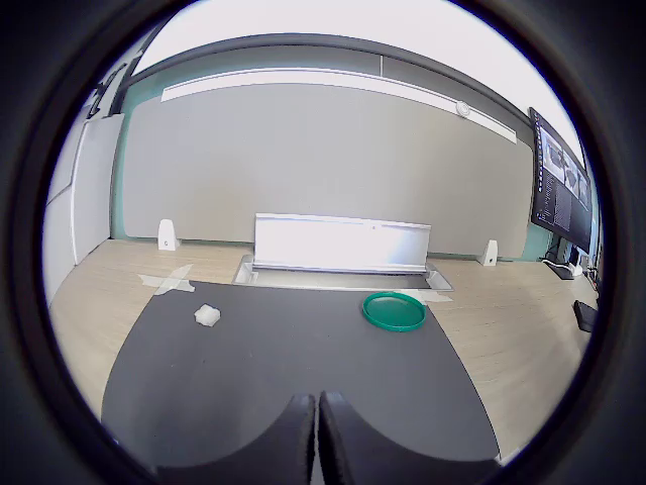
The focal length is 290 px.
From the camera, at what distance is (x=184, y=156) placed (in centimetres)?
43.6

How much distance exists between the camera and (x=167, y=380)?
19.7 centimetres

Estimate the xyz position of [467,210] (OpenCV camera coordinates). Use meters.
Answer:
(0.286, -0.080, 0.504)

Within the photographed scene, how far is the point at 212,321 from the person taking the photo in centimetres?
30.0

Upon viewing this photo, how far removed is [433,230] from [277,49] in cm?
48.9

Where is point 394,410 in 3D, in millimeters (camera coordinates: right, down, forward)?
(60, 142, 204)

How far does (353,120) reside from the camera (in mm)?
436

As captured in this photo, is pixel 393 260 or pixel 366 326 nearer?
pixel 366 326

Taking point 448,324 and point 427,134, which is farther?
point 427,134

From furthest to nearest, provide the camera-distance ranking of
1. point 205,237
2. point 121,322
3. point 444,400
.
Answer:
point 205,237 > point 121,322 > point 444,400

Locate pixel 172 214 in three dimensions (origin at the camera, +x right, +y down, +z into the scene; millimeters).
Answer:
(-301, -70, 476)

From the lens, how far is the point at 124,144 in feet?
1.444

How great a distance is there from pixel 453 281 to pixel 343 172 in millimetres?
272

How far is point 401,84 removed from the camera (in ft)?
1.348

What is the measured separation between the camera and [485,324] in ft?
1.090

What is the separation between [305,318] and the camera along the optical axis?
33.8 cm

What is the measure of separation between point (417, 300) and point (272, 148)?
0.332 meters

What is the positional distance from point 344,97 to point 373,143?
100 mm

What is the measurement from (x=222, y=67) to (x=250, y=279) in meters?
0.436

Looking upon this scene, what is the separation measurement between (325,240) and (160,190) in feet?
1.126

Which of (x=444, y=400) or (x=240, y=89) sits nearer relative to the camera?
(x=444, y=400)

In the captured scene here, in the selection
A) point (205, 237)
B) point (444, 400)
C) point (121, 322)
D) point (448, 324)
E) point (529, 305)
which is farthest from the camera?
point (205, 237)

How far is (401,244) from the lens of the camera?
19.69 inches
